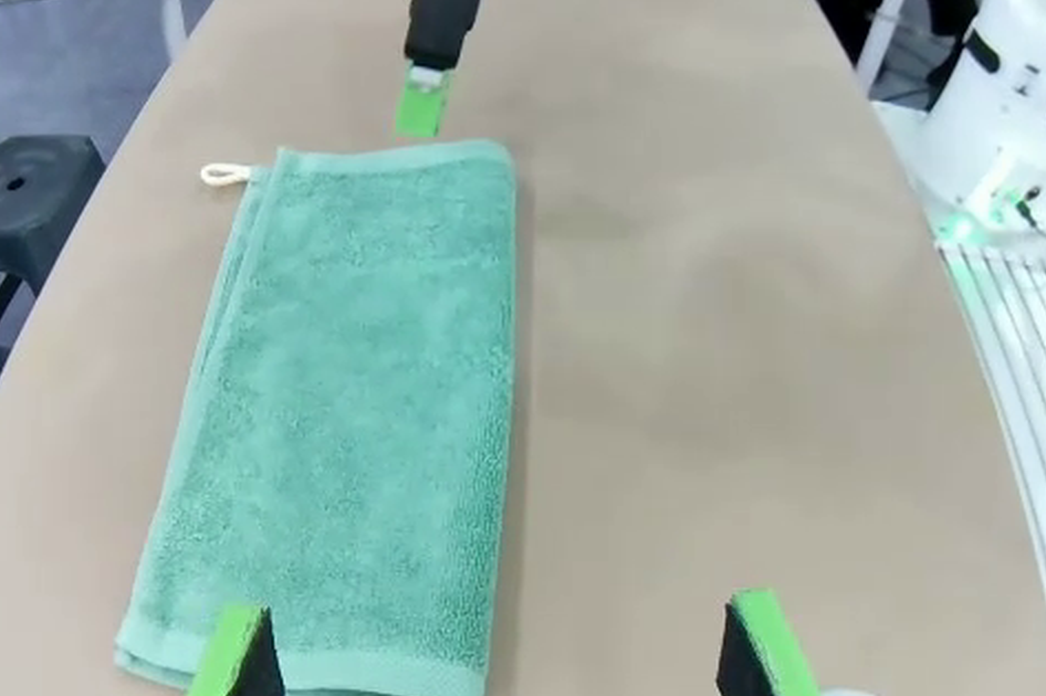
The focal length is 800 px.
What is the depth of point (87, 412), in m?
0.40
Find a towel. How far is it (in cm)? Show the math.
Location: (348, 454)
Opposite edges: (183, 405), (509, 438)
Apparent size = √((509 − 183)² + (438 − 405)²) = 328 px
Physical size ≈ 17.2 cm
Distance = focal length × physical size / apparent size = 800 × 17.2 / 328 = 42.0 cm
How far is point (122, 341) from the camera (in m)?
0.43
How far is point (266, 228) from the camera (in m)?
0.47
